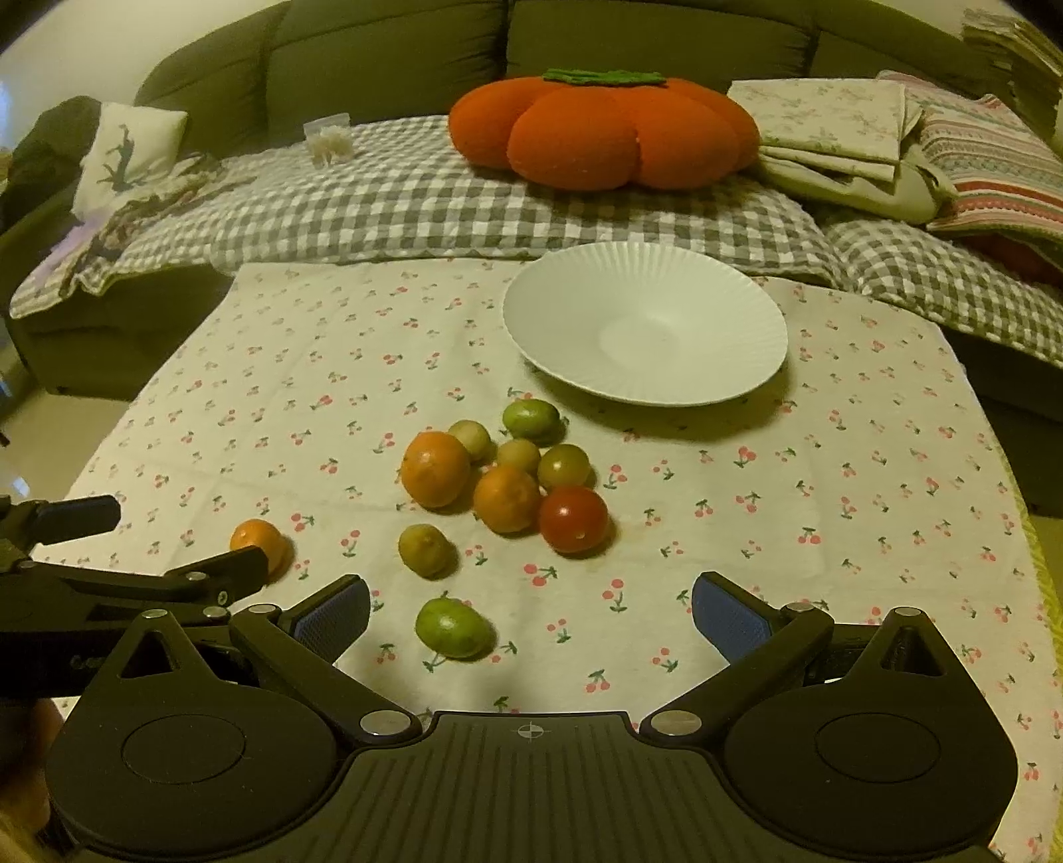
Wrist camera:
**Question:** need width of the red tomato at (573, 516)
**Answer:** about 3.6 cm

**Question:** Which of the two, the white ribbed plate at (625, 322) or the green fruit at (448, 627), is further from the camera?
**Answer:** the white ribbed plate

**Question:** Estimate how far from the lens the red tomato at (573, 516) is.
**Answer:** about 25.1 cm

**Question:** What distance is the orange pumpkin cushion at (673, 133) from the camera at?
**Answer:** about 39.0 cm

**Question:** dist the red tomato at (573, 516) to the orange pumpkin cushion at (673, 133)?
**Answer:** about 38.9 cm

